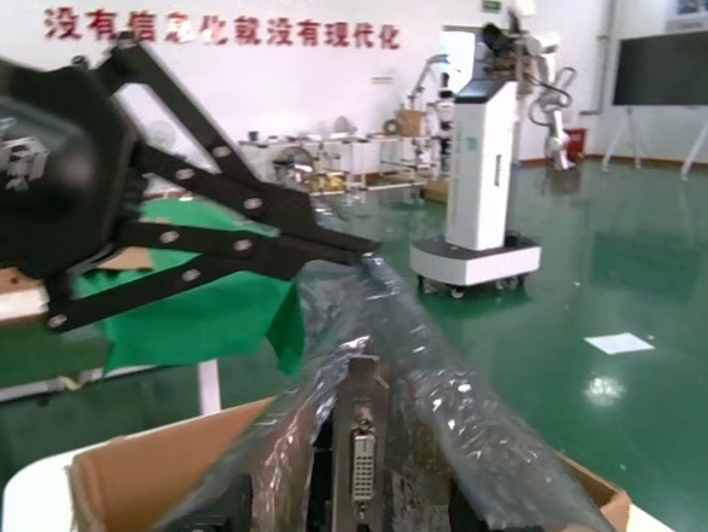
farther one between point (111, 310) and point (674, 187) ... point (674, 187)
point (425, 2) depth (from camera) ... 7.04 meters
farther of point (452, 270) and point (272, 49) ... point (272, 49)
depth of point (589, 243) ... 4.43 meters
